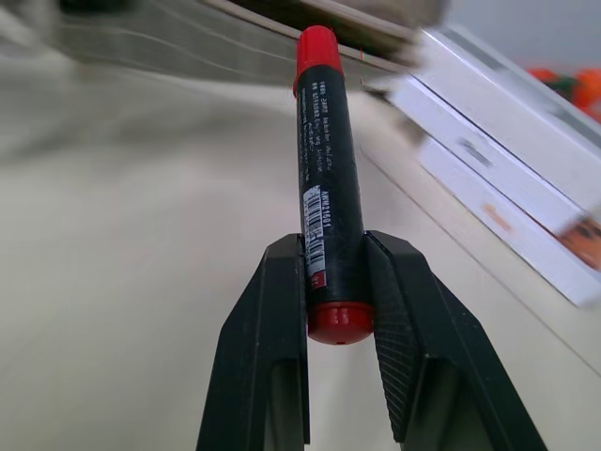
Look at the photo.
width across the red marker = 1.6 cm.
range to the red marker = 7.9 cm.
